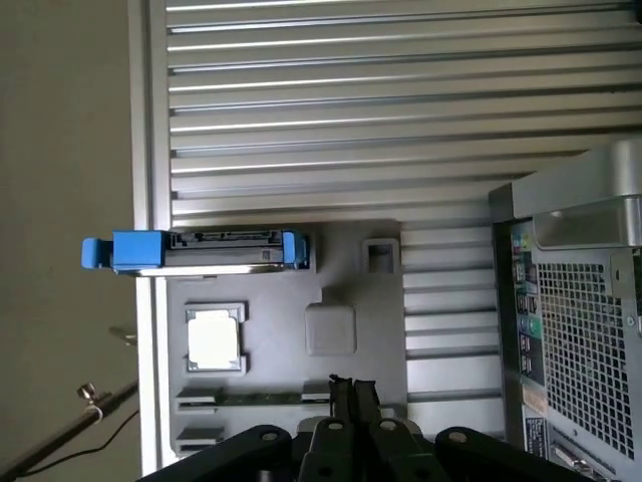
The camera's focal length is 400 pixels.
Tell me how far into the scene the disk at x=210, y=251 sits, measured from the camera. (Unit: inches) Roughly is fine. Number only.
8
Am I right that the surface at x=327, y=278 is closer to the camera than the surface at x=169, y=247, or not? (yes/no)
No
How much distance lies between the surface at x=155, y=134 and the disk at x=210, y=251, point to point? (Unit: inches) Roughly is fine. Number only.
9
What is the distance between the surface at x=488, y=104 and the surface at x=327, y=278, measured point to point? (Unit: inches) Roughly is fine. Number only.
9
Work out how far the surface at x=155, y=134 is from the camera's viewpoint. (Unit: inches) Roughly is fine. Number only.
15
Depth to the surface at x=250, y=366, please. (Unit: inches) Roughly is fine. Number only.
14
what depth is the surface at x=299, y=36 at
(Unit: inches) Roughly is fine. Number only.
15
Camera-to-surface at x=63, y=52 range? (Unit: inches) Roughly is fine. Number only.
50
